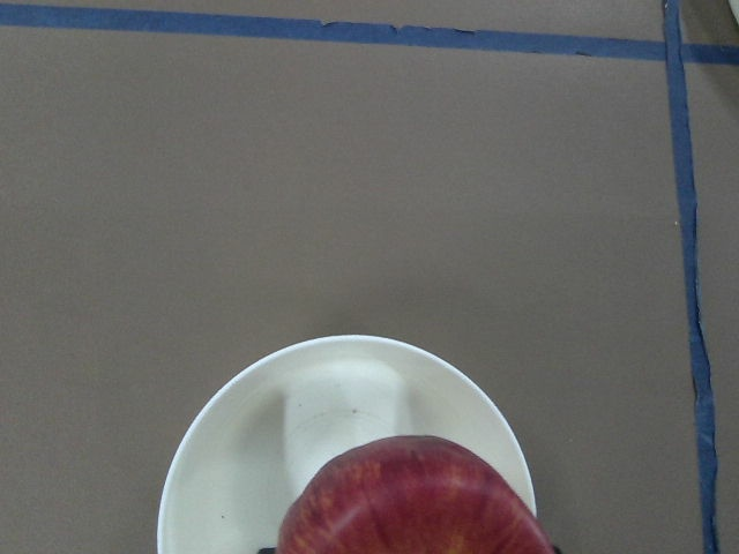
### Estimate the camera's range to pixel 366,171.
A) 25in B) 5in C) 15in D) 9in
D) 9in

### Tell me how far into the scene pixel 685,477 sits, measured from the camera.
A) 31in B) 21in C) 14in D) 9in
D) 9in

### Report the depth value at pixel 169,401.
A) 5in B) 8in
B) 8in

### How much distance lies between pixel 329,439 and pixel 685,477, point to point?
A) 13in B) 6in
B) 6in

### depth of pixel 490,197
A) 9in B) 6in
A) 9in

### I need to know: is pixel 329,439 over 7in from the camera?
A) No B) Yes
B) Yes

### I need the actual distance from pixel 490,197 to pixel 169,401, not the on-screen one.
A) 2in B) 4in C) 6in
C) 6in

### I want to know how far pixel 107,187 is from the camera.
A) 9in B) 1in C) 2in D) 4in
A) 9in

